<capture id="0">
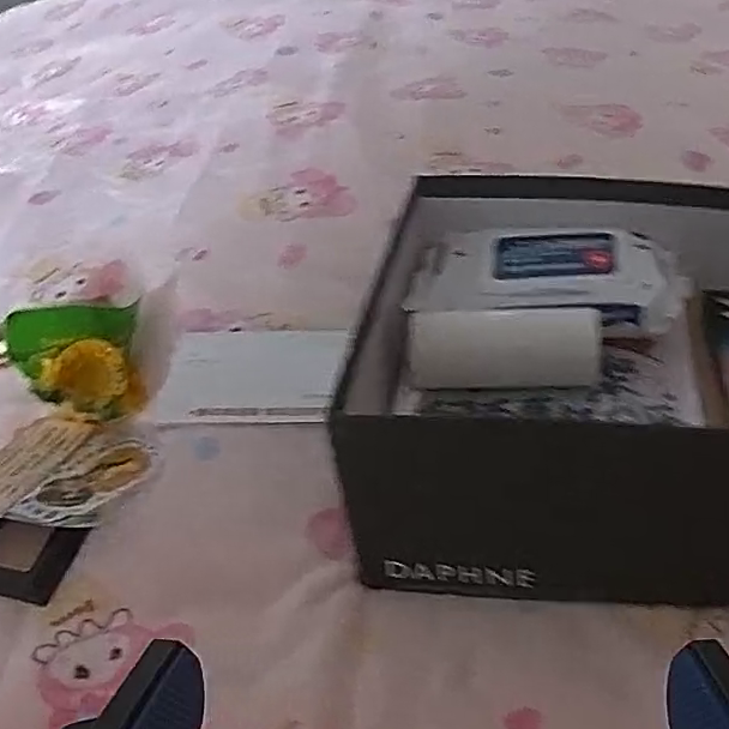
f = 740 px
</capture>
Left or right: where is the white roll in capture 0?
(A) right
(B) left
(A)
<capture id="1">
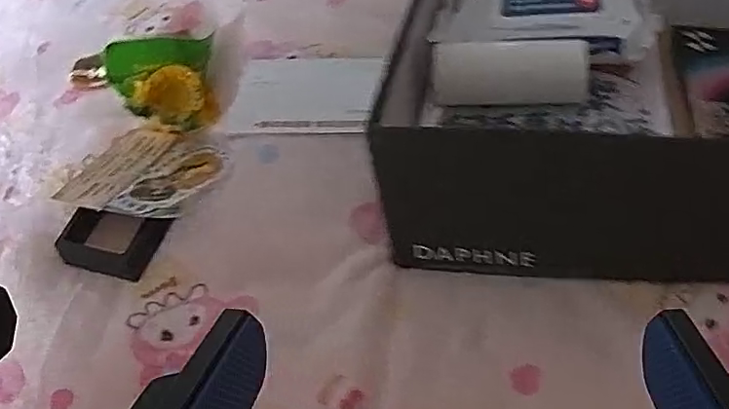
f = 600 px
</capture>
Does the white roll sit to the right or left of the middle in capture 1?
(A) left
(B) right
(B)
